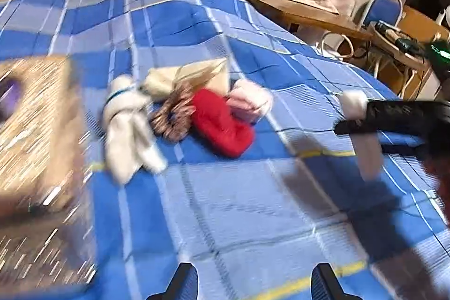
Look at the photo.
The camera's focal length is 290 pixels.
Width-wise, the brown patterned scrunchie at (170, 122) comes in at 5.3cm.
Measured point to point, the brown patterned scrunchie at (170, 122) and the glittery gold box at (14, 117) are 18.2cm apart.
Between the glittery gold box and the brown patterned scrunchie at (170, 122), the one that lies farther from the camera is the brown patterned scrunchie.
